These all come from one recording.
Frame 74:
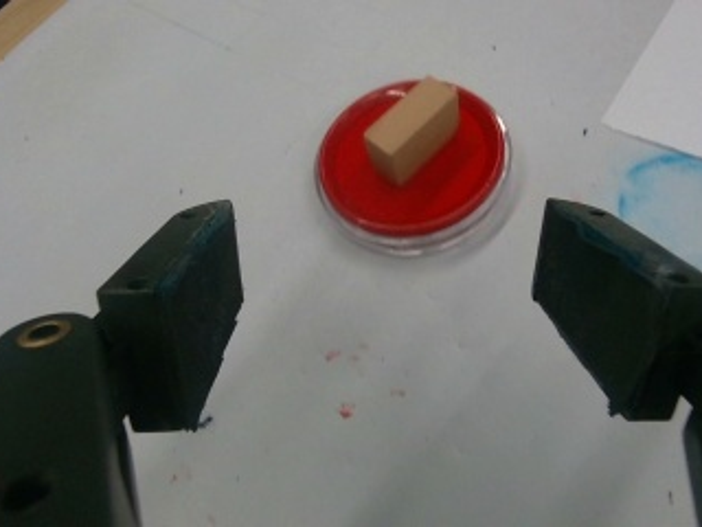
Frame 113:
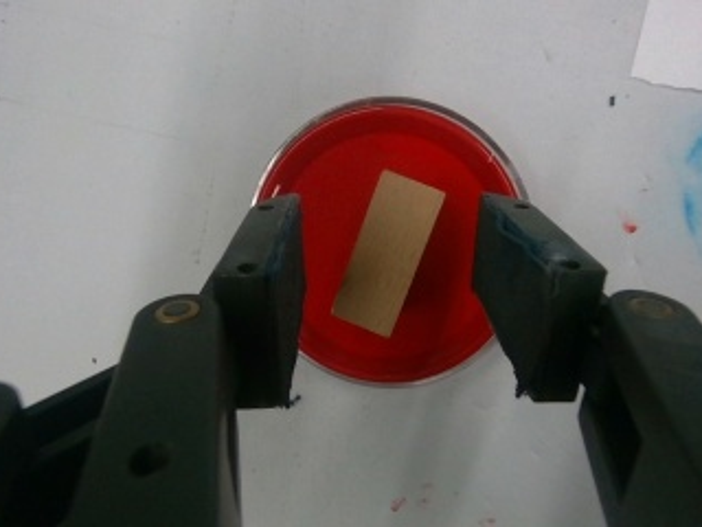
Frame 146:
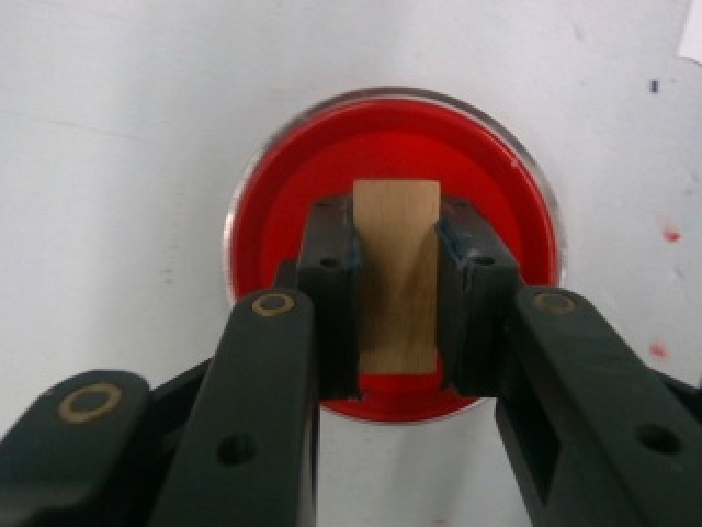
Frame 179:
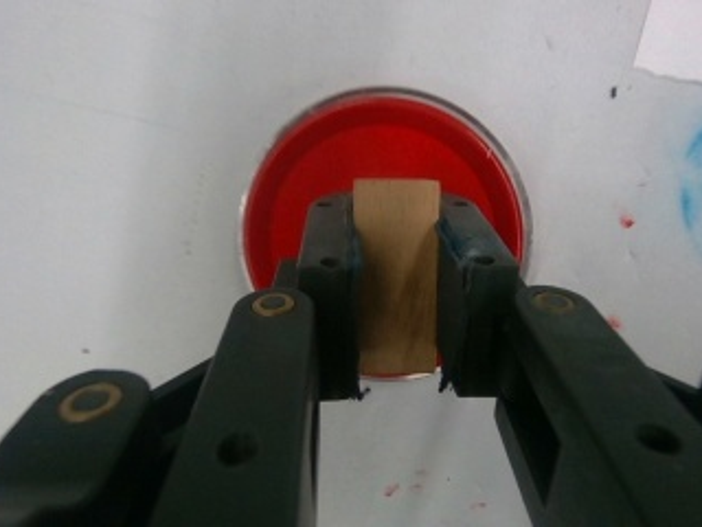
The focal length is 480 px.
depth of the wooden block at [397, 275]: 0.10 meters
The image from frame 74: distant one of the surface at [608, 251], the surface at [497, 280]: the surface at [497, 280]
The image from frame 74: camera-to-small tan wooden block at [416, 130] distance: 0.17 meters
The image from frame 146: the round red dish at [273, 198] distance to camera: 0.11 meters
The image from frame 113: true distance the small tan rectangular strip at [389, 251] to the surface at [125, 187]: 0.10 meters
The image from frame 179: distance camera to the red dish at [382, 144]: 0.13 meters
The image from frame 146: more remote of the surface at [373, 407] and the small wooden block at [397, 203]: the surface at [373, 407]
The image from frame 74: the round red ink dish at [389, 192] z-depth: 0.19 meters
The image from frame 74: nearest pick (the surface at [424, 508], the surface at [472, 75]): the surface at [424, 508]
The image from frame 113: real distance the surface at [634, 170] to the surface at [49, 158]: 0.18 meters
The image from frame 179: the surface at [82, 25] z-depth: 0.15 meters
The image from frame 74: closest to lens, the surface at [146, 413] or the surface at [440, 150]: the surface at [146, 413]
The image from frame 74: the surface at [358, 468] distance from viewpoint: 0.16 meters
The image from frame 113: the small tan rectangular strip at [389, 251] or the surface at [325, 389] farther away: the surface at [325, 389]
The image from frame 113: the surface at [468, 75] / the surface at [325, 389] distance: 0.10 meters
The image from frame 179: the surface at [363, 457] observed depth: 0.16 meters
